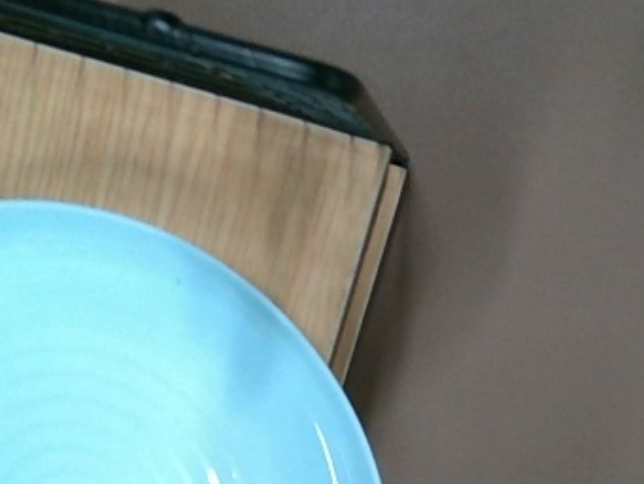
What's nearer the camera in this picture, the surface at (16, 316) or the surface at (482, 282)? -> the surface at (16, 316)
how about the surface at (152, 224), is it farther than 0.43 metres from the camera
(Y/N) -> N
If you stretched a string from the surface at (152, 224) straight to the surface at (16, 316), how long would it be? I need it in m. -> about 0.044 metres
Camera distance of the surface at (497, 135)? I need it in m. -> about 0.340 metres
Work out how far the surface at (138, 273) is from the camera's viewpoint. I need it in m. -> about 0.191 metres
